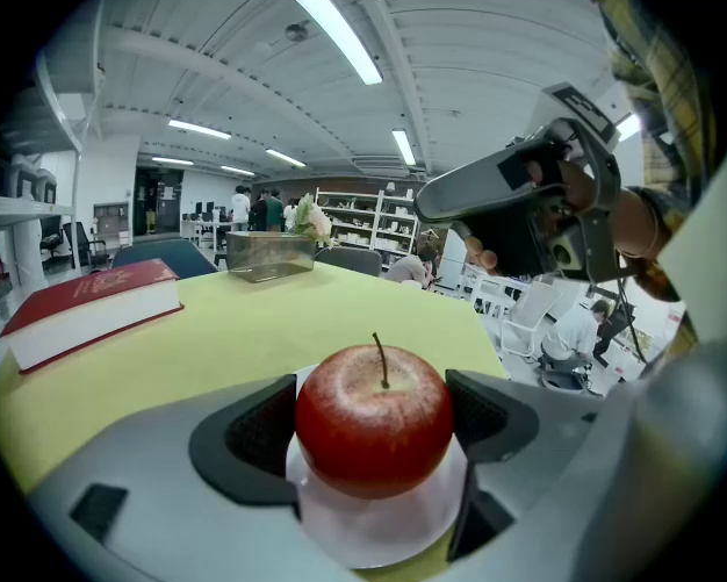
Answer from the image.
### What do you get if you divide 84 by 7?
Dividing 84 by 7 gives 12.

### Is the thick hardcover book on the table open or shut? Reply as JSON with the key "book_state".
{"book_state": "shut"}

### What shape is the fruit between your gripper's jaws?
It is round, with a dip at the top around the stem.

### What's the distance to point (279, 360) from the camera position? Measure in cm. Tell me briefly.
Approximately 16.6 centimetres.

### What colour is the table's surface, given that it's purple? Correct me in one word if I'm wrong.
Yellow

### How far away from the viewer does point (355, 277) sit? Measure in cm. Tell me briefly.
53.1 centimetres or so.

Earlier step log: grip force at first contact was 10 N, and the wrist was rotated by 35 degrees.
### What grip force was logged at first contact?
The grip force logged at first contact was 10 N.

